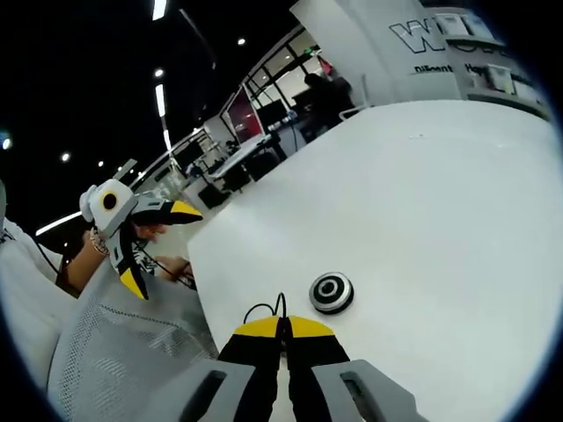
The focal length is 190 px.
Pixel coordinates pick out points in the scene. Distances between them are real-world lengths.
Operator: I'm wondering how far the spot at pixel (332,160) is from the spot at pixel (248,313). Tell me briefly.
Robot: My estimate is 0.406 m.
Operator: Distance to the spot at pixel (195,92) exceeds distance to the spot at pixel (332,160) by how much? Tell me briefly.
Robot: It's 2.379 m farther away.
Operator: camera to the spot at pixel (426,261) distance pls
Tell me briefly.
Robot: About 0.143 m from the camera.
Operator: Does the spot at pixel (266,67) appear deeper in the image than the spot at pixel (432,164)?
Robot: Yes.
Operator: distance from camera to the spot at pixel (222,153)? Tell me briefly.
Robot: Its depth is about 4.102 m.
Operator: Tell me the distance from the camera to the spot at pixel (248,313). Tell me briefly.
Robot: Depth: 0.211 m.
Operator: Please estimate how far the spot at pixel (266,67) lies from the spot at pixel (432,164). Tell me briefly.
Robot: Just about 4.050 m.
